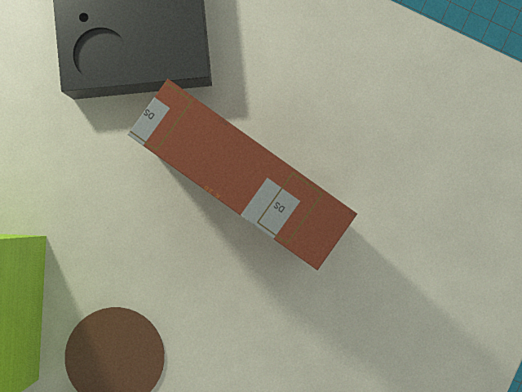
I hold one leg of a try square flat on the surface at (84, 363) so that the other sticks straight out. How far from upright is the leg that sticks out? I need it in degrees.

Approximately 0 deg

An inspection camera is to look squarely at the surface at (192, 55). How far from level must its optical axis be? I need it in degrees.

Approximately 90 deg

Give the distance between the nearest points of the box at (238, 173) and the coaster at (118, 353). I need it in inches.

Approximately 5.4in

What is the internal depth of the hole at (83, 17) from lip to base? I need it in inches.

Approximately 0.5in

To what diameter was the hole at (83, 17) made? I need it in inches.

Approximately 0.4in

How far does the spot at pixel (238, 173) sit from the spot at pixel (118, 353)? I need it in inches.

Approximately 9.6in

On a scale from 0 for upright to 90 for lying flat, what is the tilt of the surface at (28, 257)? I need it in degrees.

Approximately 0 deg

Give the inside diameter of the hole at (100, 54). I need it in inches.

Approximately 2.0in

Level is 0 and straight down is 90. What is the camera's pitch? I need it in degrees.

Approximately 88 deg

